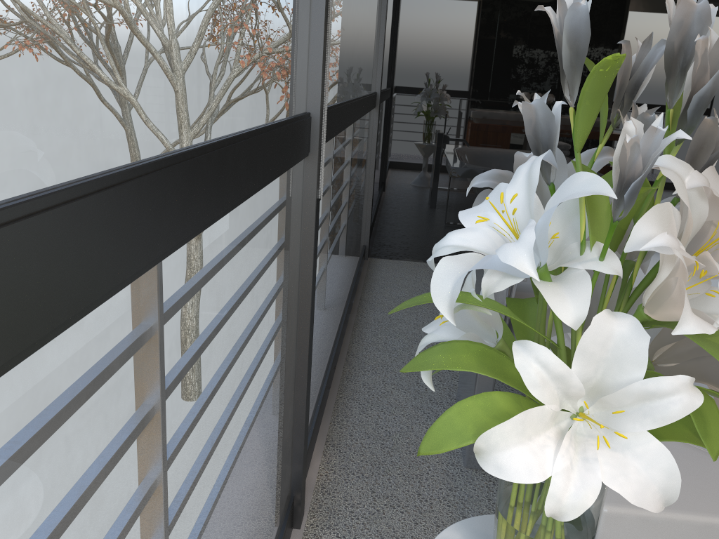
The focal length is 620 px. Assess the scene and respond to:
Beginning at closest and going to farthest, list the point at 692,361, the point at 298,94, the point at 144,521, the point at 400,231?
the point at 692,361
the point at 298,94
the point at 144,521
the point at 400,231

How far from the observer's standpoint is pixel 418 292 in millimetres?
3585

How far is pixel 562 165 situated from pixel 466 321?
24 cm

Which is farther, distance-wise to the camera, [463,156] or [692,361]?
[463,156]

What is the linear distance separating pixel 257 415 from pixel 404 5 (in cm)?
264

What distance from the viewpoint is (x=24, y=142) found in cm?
195

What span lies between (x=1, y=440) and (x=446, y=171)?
116 inches

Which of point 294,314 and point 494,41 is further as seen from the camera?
point 494,41

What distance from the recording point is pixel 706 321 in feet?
1.91

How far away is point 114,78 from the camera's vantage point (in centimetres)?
1250

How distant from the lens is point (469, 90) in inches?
152

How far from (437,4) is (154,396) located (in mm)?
2744

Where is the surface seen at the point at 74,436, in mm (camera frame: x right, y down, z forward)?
(-801, 489, 1752)

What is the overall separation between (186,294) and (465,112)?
2.03 meters

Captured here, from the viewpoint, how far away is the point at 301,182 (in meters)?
2.25

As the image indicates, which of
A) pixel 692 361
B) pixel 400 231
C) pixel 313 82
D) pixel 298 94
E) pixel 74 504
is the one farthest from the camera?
pixel 400 231

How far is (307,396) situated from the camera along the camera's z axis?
1566 mm

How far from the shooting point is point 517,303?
3.05ft

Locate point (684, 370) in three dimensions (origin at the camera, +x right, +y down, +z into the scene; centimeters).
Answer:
(41, 14, 79)

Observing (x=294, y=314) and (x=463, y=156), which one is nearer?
(x=294, y=314)

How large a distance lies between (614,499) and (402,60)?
3229 mm

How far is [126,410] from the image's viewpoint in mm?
1736

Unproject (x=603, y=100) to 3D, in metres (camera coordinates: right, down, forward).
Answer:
(0.25, -0.17, 0.64)
